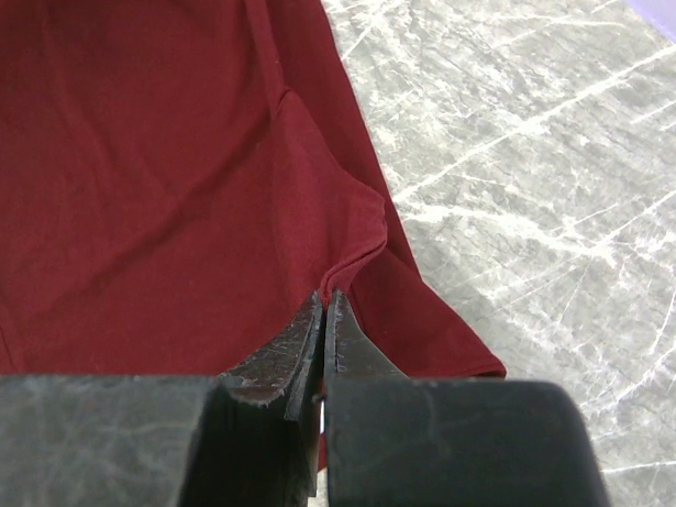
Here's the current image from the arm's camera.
Prompt: Pixel (x=131, y=165) is less than 20 in from camera, true? (Y/N)
Response: Y

Prompt: Say the depth of pixel (x=447, y=172). (Unit: inches)
Response: The camera sees pixel (x=447, y=172) at a depth of 14.2 in.

Prompt: depth check: pixel (x=533, y=11) beyond pixel (x=342, y=177)? (Y/N)
Response: Y

Prompt: How far away does pixel (x=503, y=180) sit from the point where this was shot? (Unit: inches)
Response: Pixel (x=503, y=180) lies at roughly 14.2 in from the camera.

